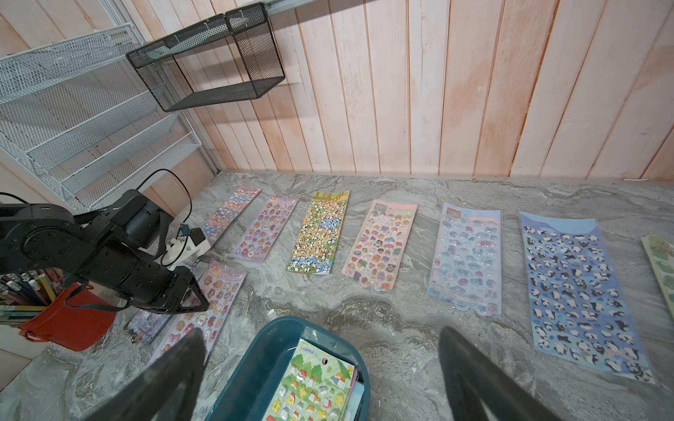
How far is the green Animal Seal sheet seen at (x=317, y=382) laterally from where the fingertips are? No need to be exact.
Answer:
Roughly 10 millimetres to the left.
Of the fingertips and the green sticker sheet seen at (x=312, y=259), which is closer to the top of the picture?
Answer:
The green sticker sheet seen at (x=312, y=259) is closer to the top edge than the fingertips.
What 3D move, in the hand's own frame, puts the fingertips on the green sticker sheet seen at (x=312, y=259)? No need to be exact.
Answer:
You'd move 26 millimetres to the left, 217 millimetres down and 327 millimetres forward.
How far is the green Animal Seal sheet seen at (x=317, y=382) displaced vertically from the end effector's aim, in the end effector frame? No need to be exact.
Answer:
It's 252 millimetres down.
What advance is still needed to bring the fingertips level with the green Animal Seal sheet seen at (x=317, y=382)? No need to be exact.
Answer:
124 millimetres from the fingertips.
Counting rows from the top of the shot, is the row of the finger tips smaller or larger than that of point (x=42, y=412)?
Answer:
The row number is smaller for the finger tips.
